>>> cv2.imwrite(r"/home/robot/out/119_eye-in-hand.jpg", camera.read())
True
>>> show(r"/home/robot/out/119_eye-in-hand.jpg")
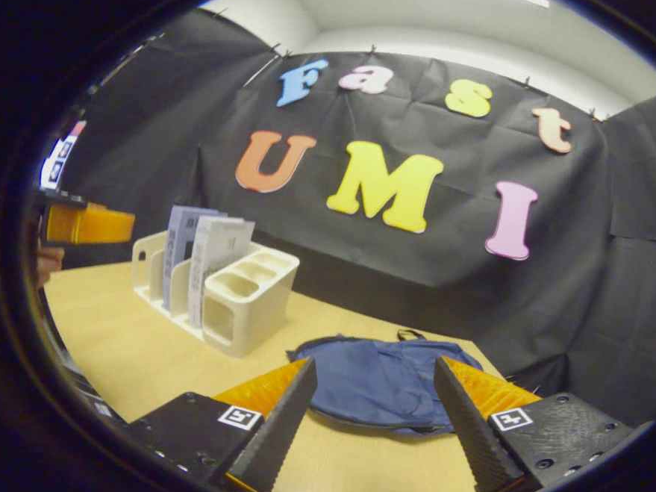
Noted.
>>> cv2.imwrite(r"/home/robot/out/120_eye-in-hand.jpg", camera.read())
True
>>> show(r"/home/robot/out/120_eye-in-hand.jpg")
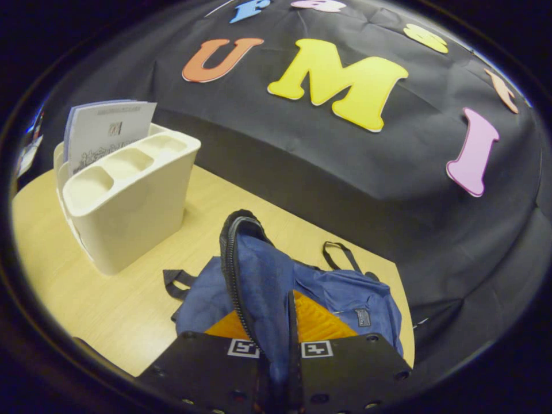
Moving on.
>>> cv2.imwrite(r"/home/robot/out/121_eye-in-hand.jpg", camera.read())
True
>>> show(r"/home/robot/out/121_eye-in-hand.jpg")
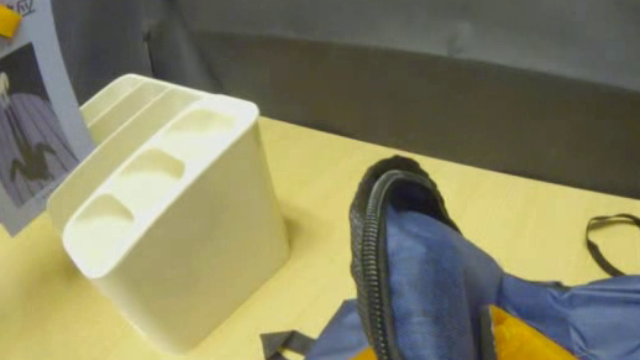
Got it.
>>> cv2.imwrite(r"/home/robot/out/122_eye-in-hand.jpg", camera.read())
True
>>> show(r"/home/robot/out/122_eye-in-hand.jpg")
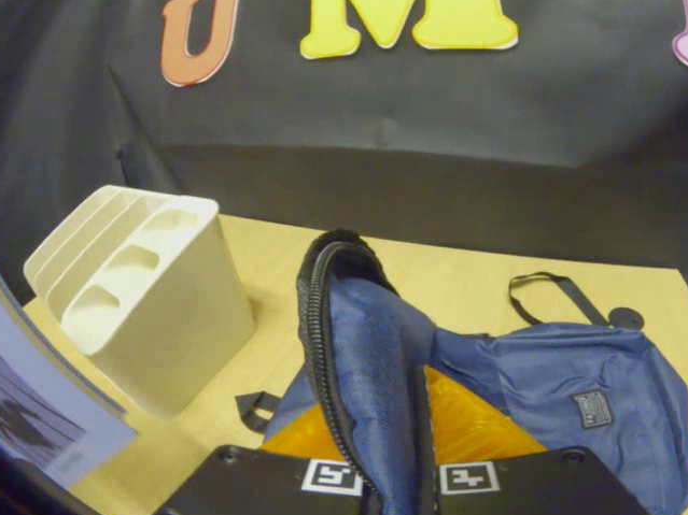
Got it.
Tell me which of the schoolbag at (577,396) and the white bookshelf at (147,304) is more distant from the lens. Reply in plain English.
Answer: The white bookshelf.
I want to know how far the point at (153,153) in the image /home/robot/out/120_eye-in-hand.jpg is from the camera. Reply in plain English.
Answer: 22.1 centimeters from the camera.
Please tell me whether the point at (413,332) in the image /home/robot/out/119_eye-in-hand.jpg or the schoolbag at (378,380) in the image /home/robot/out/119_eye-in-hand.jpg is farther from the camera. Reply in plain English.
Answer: The point at (413,332) in the image /home/robot/out/119_eye-in-hand.jpg is farther.
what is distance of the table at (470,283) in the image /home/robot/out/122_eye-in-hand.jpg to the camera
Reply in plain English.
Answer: Maybe 47.9 centimeters.
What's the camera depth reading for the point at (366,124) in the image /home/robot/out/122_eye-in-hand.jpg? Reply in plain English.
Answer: That's 50.0 centimeters.
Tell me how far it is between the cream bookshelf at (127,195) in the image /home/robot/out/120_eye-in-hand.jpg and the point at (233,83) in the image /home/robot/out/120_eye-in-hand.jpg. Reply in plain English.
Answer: About 53.4 centimeters apart.
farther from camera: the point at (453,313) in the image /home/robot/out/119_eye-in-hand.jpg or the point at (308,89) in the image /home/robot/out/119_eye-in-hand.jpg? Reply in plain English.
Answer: The point at (308,89) in the image /home/robot/out/119_eye-in-hand.jpg is the farther one.
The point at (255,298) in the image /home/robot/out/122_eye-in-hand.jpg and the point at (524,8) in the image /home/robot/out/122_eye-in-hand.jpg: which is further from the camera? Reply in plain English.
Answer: Probably the point at (255,298) in the image /home/robot/out/122_eye-in-hand.jpg.
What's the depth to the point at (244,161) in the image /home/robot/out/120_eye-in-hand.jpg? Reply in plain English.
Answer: Its depth is about 54.4 centimeters.
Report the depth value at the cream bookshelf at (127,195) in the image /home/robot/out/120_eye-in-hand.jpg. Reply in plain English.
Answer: Close to 16.4 centimeters.
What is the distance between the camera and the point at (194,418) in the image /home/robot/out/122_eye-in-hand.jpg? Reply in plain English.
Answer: Its depth is about 32.9 centimeters.
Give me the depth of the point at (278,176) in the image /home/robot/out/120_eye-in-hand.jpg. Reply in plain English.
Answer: 52.9 centimeters or so.
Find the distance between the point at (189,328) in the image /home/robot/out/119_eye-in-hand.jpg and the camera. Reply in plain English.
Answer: 39.9 centimeters from the camera.
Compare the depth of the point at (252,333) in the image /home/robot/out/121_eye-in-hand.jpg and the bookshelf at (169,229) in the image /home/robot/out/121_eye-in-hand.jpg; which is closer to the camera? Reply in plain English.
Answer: The bookshelf at (169,229) in the image /home/robot/out/121_eye-in-hand.jpg is closest.
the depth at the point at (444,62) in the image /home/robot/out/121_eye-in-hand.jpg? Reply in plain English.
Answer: It's roughly 48.6 centimeters from the lens.
